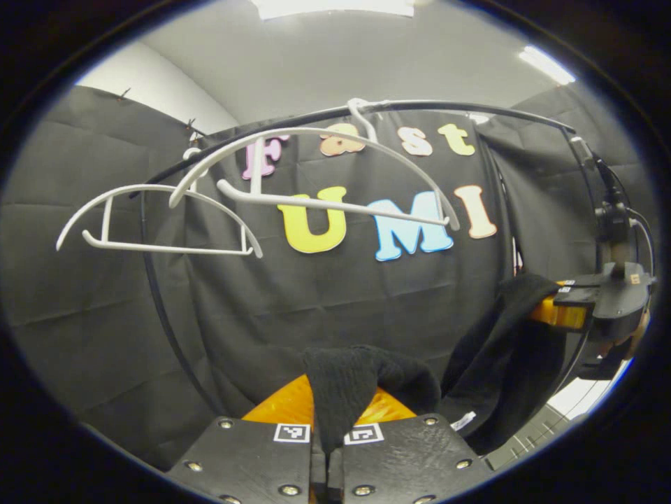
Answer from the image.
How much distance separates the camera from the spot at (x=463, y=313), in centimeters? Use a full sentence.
Along the camera's viewing axis, the spot at (x=463, y=313) is 83.1 centimeters out.

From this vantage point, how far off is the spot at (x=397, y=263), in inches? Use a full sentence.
The spot at (x=397, y=263) has a depth from the camera of 36.6 inches.

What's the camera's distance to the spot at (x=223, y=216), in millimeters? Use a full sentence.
Along the camera's viewing axis, the spot at (x=223, y=216) is 970 millimeters out.

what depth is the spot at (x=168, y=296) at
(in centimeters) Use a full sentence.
The distance between the lens and the spot at (x=168, y=296) is 74.3 centimeters.

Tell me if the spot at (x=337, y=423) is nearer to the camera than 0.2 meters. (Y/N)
Y.

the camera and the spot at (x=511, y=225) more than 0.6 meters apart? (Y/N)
Y.

